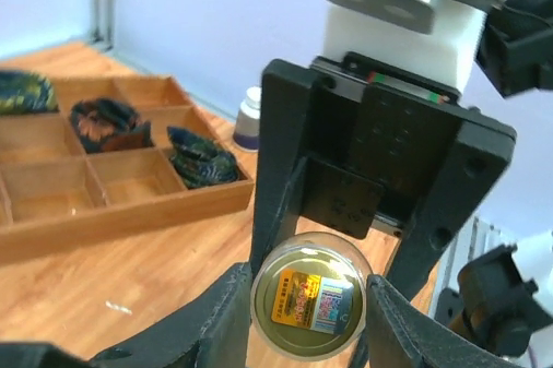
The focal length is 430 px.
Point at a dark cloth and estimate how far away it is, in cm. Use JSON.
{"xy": [1, 92], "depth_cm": 49.3}
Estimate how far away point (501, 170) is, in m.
0.151
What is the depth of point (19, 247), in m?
0.398
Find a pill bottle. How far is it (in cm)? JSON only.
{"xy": [309, 287], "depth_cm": 14.6}
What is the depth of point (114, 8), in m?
0.759
